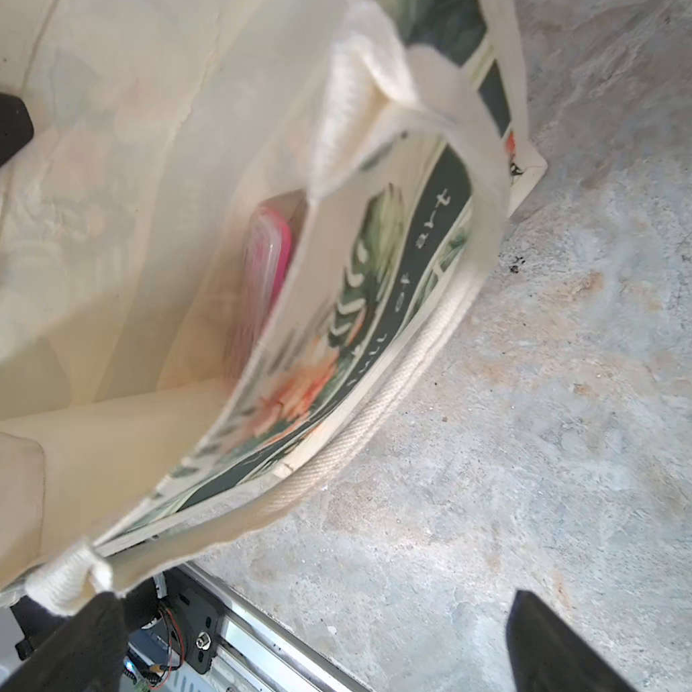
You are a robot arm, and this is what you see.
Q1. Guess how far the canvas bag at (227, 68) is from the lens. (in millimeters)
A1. 251 millimetres

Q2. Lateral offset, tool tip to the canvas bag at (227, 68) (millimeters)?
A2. left by 49 millimetres

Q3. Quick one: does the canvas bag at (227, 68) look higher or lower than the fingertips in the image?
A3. higher

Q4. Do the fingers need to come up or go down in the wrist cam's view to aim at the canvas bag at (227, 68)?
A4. up

